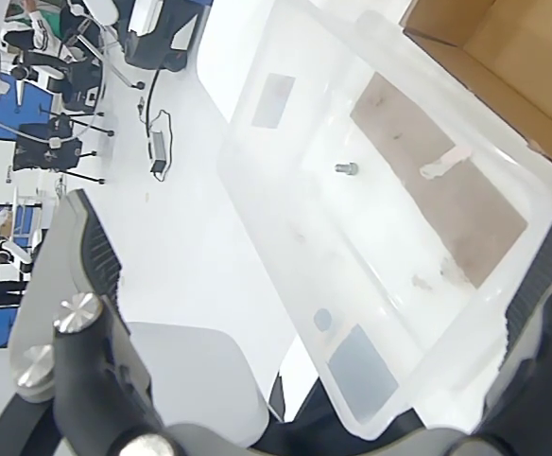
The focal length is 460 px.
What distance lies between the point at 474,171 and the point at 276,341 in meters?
1.574

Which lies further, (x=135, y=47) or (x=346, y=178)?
(x=135, y=47)

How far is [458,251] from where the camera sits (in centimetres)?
33.3

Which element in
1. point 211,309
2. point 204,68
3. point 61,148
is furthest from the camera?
point 61,148

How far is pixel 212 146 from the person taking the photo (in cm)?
236.9

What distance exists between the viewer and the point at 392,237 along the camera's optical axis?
0.387m

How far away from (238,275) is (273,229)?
1669 millimetres

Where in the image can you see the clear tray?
[254, 110]

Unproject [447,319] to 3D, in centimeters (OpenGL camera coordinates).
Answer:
(13.3, -6.8, -34.2)

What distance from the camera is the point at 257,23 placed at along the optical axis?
1.921ft

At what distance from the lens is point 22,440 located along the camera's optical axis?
82 mm

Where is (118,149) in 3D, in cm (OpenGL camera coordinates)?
(-121.0, 62.6, -363.0)

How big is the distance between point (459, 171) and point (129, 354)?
30.2 centimetres

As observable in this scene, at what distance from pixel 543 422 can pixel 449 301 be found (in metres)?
0.295

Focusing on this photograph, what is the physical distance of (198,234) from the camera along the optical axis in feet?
8.029

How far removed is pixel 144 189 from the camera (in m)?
3.136

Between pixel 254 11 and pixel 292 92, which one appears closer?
pixel 292 92

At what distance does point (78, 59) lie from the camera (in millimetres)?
3390
